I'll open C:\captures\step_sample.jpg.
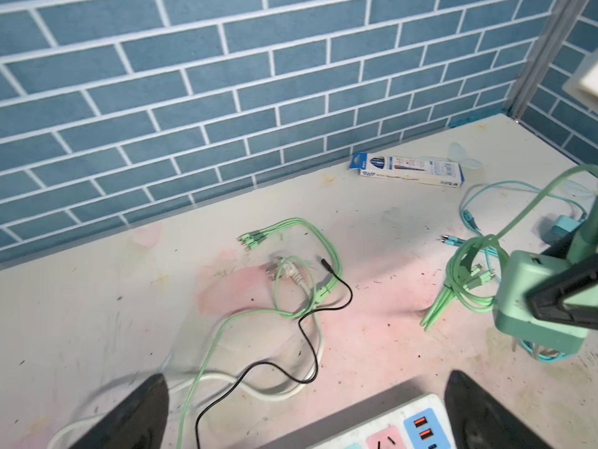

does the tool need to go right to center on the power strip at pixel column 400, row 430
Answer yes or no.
Yes.
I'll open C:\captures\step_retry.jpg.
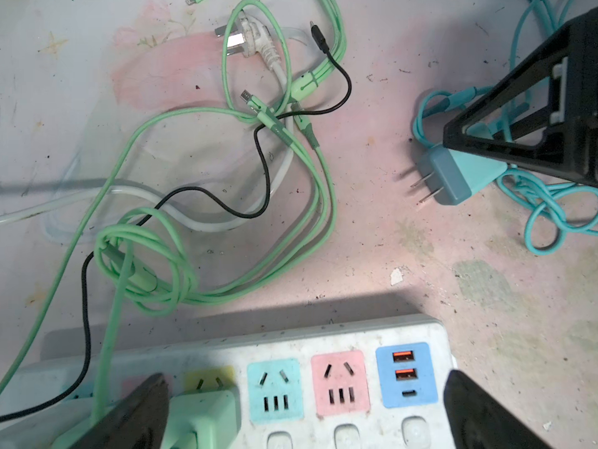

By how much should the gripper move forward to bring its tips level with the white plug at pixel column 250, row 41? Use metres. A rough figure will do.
0.21m.
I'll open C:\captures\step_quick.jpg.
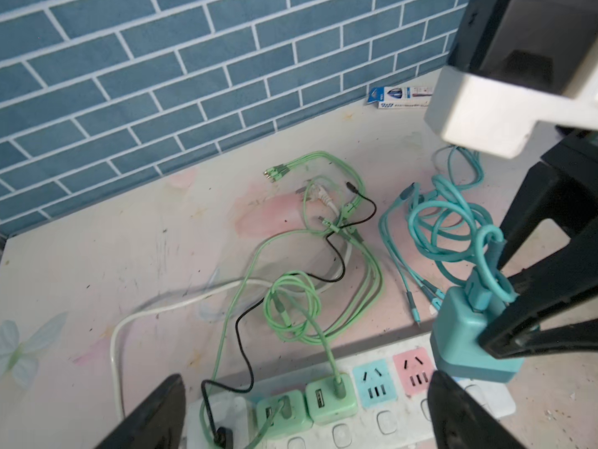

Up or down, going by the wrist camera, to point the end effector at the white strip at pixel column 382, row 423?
Down.
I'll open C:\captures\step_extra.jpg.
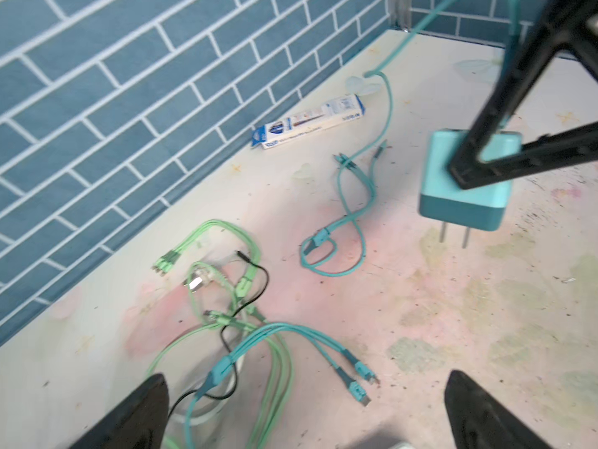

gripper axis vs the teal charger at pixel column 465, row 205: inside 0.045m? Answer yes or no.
No.
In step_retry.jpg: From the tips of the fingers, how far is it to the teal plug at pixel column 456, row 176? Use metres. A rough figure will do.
0.17m.
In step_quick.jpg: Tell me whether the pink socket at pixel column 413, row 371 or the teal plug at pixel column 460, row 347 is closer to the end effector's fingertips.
The teal plug.
